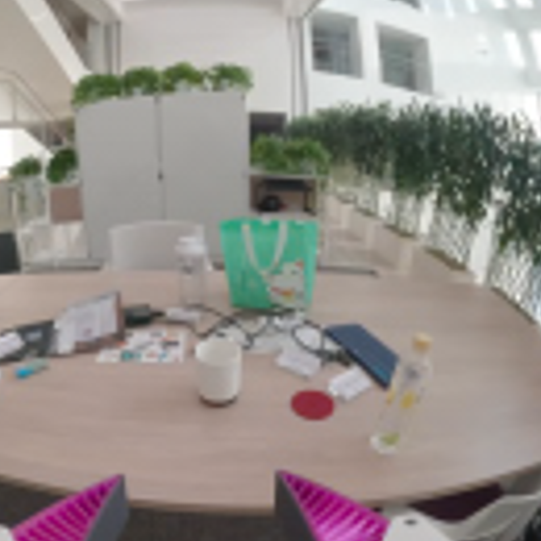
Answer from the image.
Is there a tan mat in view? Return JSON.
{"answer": false}
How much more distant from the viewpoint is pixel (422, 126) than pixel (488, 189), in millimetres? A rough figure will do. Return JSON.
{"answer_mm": 719}
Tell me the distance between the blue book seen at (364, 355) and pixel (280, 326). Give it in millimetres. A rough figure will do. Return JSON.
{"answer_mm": 231}
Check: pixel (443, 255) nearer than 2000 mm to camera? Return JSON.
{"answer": false}
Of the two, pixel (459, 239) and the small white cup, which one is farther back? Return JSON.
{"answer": "pixel (459, 239)"}
